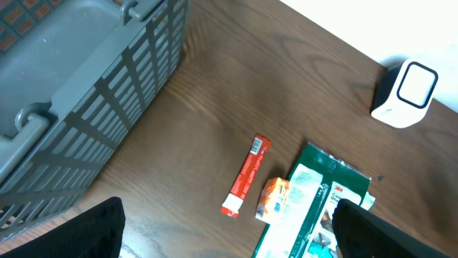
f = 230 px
Figure out the distance from the fingertips to the grey basket at pixel (x=101, y=100). Give it in centimeters. Roughly is fine.
19 centimetres
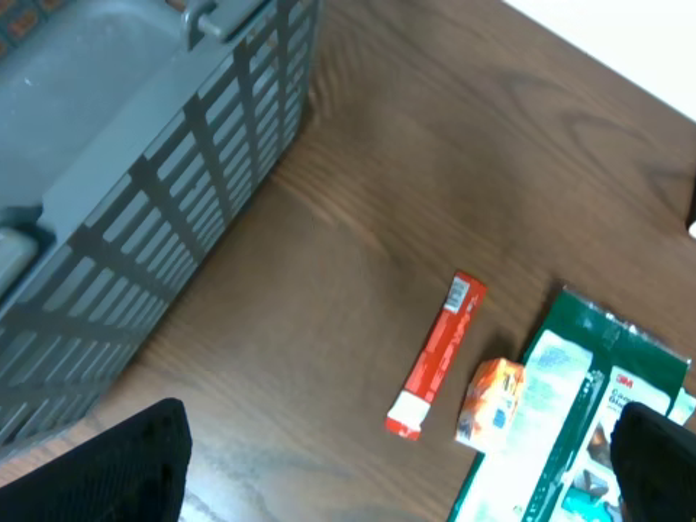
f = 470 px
Figure out the distance from the fingertips to the grey basket at pixel (x=90, y=255). Give it in centimeters. Roughly is fine.
18 centimetres
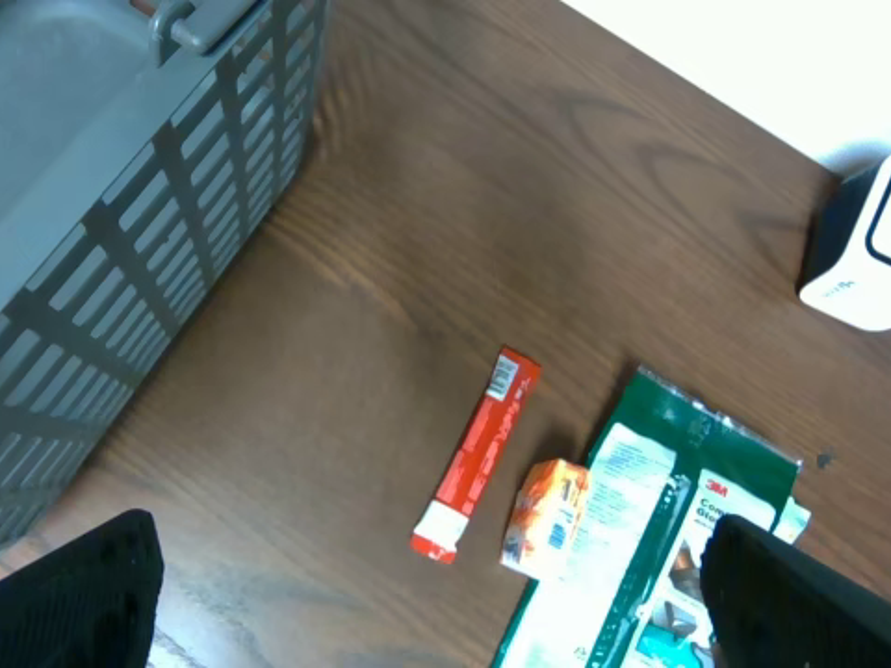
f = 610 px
Figure out the distance from the fingertips to the grey basket at pixel (x=30, y=331). Give it in centimeters. Roughly is fine.
18 centimetres
